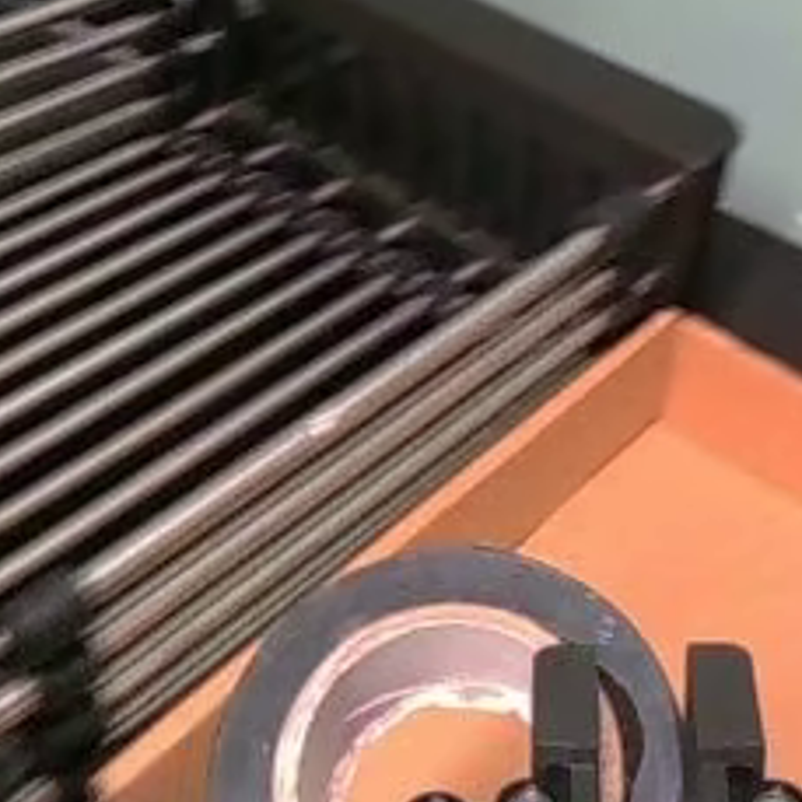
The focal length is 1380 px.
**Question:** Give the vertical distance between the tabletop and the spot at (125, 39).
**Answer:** Its height is 6.0 centimeters.

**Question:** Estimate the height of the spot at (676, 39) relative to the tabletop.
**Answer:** It's 5.9 centimeters up.

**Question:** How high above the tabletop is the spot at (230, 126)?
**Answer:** Its height is 1.8 centimeters.

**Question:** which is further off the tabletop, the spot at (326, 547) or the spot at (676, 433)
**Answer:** It's the spot at (326, 547).

